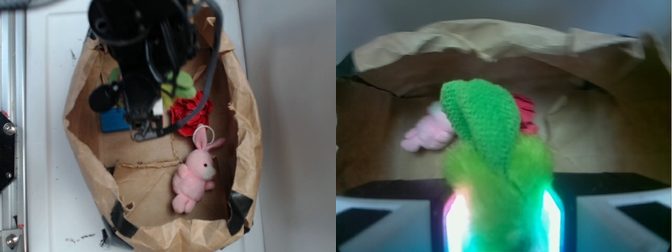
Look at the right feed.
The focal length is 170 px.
Prompt: How far from the camera would you say the spot at x=512, y=83 is? [cm] No need to be exact.
Response: 21 centimeters or so.

Prompt: how far away is the spot at x=410, y=167 from the camera in this shot
[cm] No need to be exact.
Response: 22 centimeters.

Prompt: Distance of the spot at x=557, y=95 relative to the spot at x=425, y=164? [cm] No need to be exact.
Response: I get 19 centimeters.

Prompt: Checking: how far is the spot at x=425, y=164 from my camera right now? [cm] No need to be exact.
Response: Approximately 22 centimeters.

Prompt: What's the camera's distance to the spot at x=557, y=95? [cm] No need to be exact.
Response: I'd say 22 centimeters.

